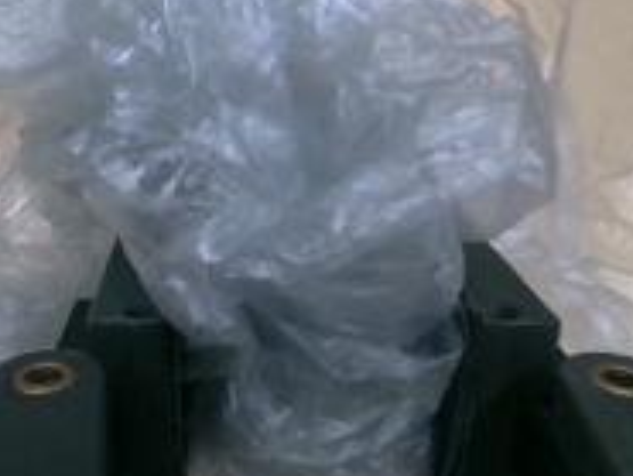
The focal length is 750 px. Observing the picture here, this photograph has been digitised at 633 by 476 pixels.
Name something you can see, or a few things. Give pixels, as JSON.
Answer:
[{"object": "clear plastic bag", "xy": [258, 159]}]

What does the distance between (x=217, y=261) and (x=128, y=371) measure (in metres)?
0.015

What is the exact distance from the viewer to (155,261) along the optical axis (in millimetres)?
82

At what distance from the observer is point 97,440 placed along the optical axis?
6.3 cm

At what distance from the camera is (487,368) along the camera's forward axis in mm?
80

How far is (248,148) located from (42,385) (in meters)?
0.034

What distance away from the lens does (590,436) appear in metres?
0.069

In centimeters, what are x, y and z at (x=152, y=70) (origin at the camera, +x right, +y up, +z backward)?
(-2.0, 2.0, -8.7)

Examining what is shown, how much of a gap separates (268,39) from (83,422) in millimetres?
47

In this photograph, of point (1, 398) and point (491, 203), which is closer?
point (1, 398)

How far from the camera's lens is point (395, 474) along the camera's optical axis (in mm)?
88

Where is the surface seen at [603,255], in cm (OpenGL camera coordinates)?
(6.3, -0.4, -17.4)

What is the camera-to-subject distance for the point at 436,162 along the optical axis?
0.088 m

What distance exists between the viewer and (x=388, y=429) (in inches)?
3.34

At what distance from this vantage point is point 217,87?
0.086 m
